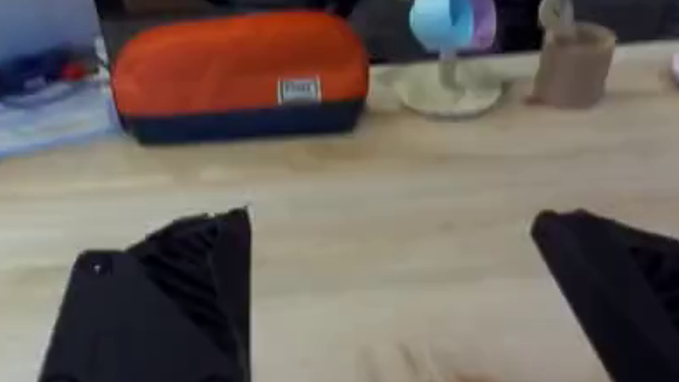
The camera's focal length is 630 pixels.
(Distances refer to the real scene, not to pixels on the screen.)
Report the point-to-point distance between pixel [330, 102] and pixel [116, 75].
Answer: 7.6 inches or so.
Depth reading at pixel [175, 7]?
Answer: That's 120.6 inches.
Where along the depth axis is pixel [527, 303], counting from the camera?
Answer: Depth: 16.6 inches.
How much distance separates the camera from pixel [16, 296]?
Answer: 16.5 inches.
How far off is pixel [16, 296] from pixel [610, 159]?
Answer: Roughly 18.5 inches in a straight line.
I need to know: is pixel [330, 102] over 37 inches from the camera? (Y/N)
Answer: N.
